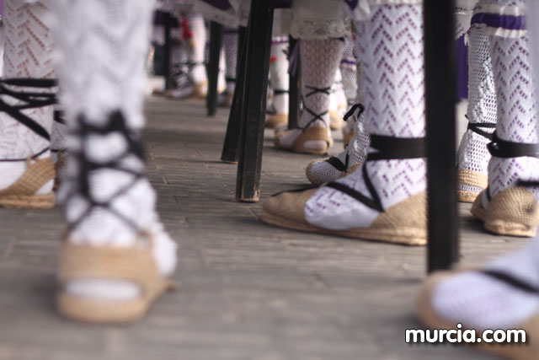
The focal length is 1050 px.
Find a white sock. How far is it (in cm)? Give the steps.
Pixel: (382, 116)
Opposite edges: (357, 226), (409, 5)
Size in pixels = sqrt((409 - 357)^2 + (226 - 5)^2) = 227 px
True size: about 32.9 cm
Distance = focal length * true size / size in pixels = 1050 * 32.9 / 227 = 152.2 cm
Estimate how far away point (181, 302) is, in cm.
121.3
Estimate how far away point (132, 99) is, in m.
1.20
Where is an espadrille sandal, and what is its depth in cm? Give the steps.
Pixel: (388, 219)
Opposite edges: (262, 217), (424, 192)
Size in pixels = sqrt((424 - 262)^2 + (217 - 192)^2) = 164 px
True size: about 23.8 cm
Distance = focal length * true size / size in pixels = 1050 * 23.8 / 164 = 152.4 cm
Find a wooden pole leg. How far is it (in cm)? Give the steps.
Pixel: (236, 104)
Opposite edges: (229, 162), (244, 29)
Size in pixels = sqrt((244 - 229)^2 + (162 - 29)^2) = 134 px
True size: about 28.5 cm
Distance = focal length * true size / size in pixels = 1050 * 28.5 / 134 = 223.3 cm
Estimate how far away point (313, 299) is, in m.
1.24
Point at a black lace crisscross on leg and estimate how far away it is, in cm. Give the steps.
Pixel: (111, 164)
Opposite edges: (76, 227), (112, 112)
Size in pixels = sqrt((112 - 76)^2 + (227 - 112)^2) = 121 px
True size: about 13.5 cm
Distance = focal length * true size / size in pixels = 1050 * 13.5 / 121 = 117.1 cm
